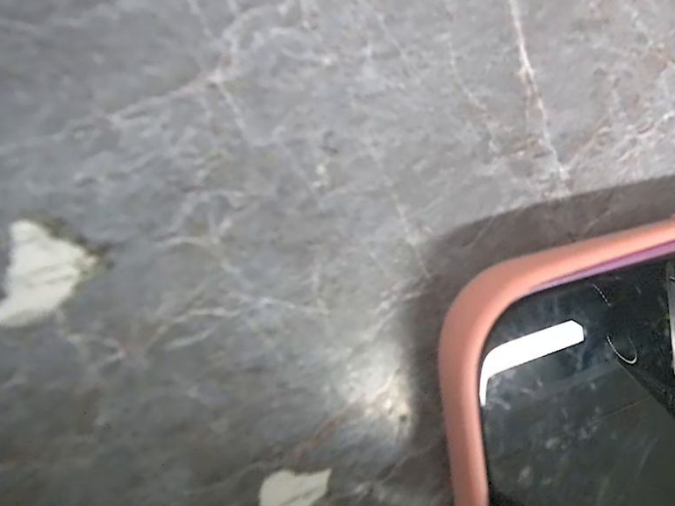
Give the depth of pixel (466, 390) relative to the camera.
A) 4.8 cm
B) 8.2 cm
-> B
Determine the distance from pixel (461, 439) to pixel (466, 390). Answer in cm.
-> 0.8 cm
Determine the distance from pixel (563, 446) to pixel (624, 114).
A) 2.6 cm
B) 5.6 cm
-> B
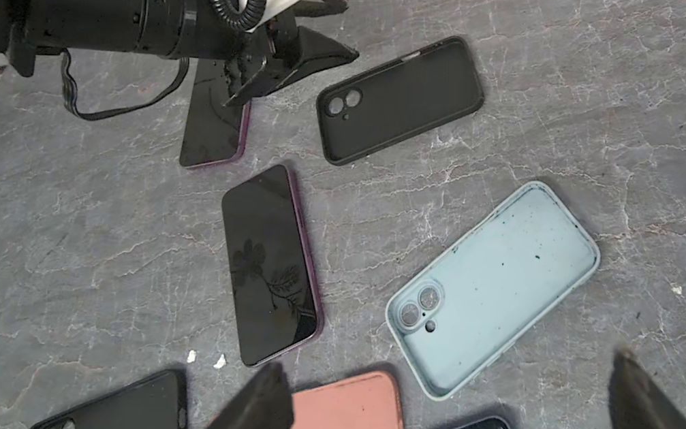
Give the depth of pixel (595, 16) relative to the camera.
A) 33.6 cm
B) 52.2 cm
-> A
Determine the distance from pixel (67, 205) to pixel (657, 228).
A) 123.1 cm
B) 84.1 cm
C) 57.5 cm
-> C
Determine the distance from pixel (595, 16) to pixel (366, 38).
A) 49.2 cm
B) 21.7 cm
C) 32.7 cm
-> B
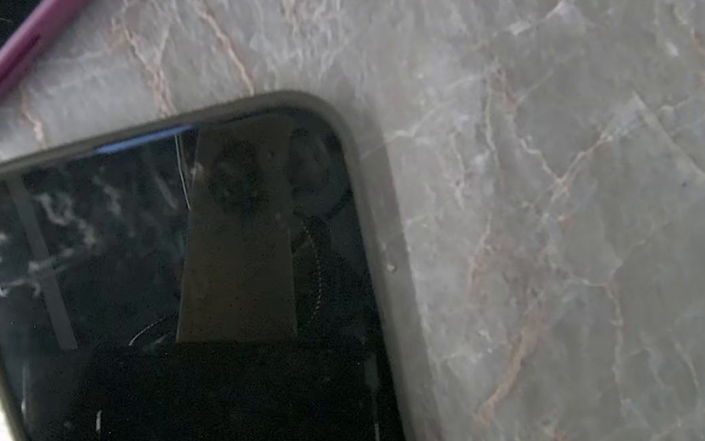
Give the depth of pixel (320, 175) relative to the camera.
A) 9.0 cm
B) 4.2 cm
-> A
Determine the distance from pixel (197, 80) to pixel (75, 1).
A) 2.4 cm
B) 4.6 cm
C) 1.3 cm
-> A
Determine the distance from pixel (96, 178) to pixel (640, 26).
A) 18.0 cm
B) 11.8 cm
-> B
